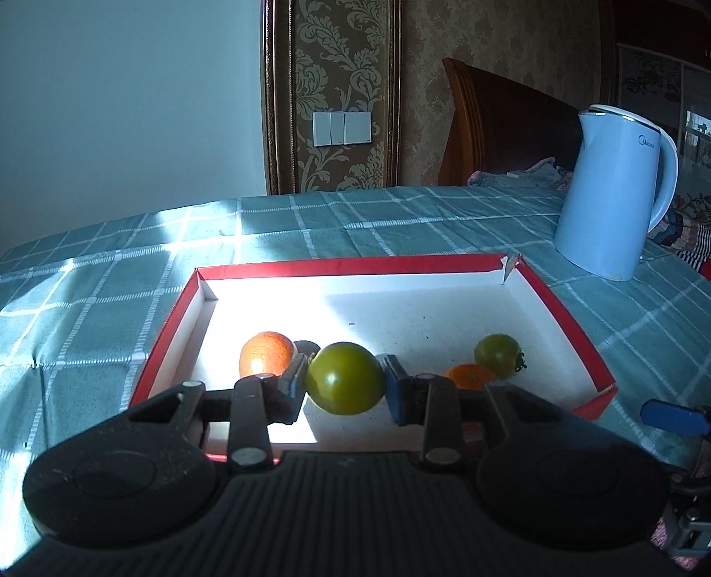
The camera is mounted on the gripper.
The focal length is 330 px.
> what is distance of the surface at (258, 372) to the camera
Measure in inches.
approx. 7.2 in
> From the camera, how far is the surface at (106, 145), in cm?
approx. 57.4 cm
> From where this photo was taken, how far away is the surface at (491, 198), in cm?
approx. 62.7 cm
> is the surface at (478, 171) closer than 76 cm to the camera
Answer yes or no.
no
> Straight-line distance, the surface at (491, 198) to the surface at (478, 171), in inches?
approx. 16.8 in
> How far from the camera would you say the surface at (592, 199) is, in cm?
approx. 34.5 cm
